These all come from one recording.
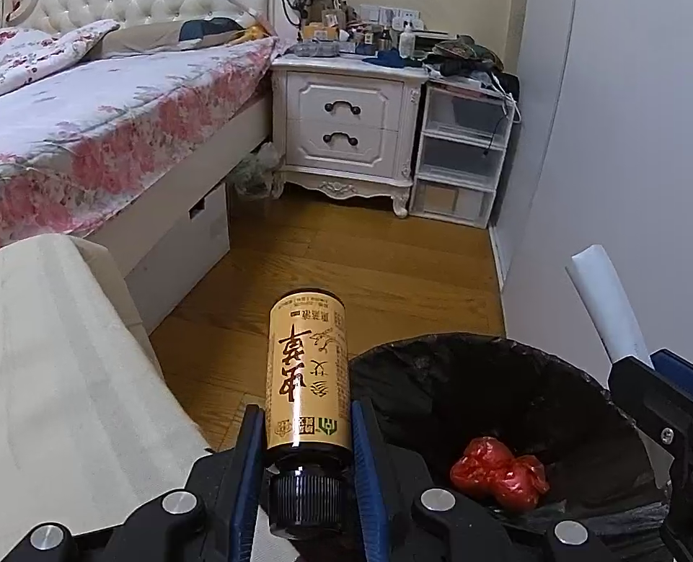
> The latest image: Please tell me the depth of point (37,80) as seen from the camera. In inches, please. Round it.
About 45 in.
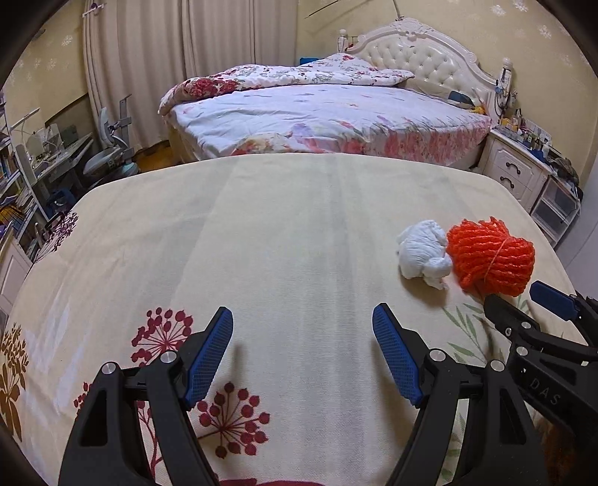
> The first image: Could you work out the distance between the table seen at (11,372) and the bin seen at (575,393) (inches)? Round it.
About 14 in.
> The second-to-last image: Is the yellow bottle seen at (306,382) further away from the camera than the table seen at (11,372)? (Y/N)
N.
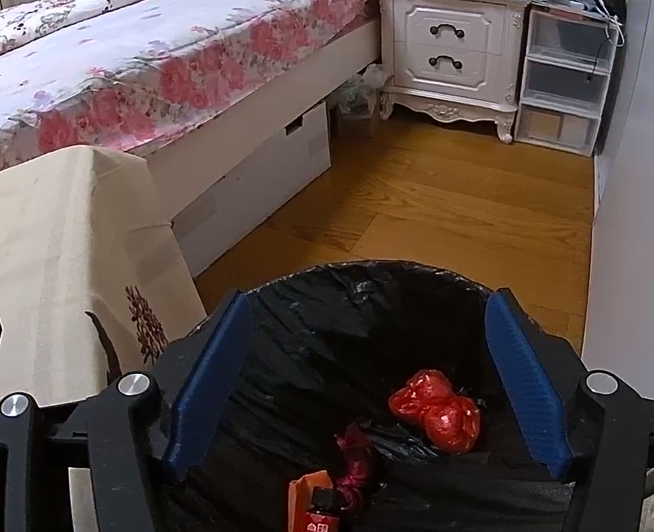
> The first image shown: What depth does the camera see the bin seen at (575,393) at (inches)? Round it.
About 12 in.
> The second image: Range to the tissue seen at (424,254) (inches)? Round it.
About 5 in.
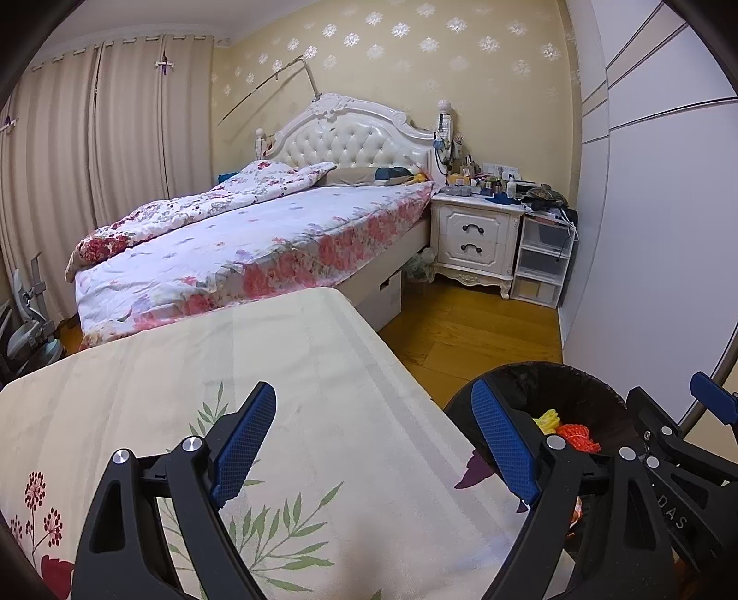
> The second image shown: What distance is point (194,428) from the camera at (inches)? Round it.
About 3 in.
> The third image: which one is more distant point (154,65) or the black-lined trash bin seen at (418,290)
Point (154,65).
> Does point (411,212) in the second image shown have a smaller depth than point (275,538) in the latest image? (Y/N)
N.
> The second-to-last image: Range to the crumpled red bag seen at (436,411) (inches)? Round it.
About 12 in.
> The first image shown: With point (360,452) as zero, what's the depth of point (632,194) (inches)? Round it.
About 19 in.
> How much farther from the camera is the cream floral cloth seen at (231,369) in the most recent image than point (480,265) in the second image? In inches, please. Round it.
5 in.
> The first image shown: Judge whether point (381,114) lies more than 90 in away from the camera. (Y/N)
N.
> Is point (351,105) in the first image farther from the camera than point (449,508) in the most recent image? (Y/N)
Y.
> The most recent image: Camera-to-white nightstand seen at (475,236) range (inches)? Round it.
About 59 in.
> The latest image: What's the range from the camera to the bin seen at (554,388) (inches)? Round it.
About 13 in.
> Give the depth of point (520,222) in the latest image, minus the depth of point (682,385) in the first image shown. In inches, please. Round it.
49 in.
